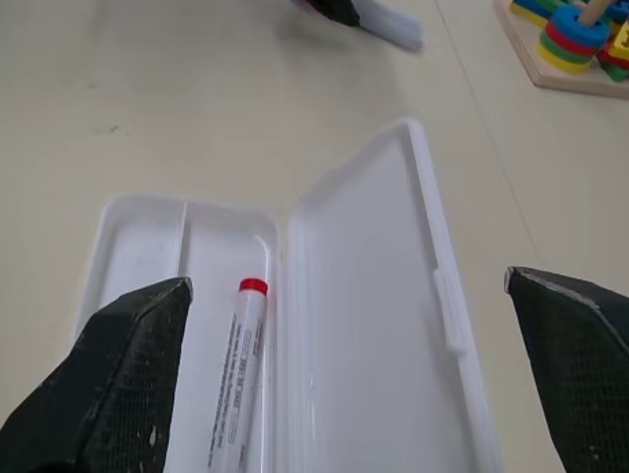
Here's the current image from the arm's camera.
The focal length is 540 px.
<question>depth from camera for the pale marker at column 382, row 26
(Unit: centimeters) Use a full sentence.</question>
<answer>The camera is separated from the pale marker at column 382, row 26 by 42.8 centimeters.</answer>
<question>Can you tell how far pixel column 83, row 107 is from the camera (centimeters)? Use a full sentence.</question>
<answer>The z-distance from the camera to pixel column 83, row 107 is 30.4 centimeters.</answer>
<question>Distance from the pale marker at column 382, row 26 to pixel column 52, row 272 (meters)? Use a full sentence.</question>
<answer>A straight line from pixel column 52, row 272 to the pale marker at column 382, row 26 would be 0.314 meters long.</answer>
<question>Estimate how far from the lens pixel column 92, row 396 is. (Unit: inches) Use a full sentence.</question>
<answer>In camera coordinates, pixel column 92, row 396 has a depth of 2.5 inches.</answer>
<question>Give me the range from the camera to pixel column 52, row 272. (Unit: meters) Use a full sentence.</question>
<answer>Looking through the camera, pixel column 52, row 272 is about 0.239 meters away.</answer>
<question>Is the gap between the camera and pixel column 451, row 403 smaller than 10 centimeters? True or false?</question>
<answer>false</answer>
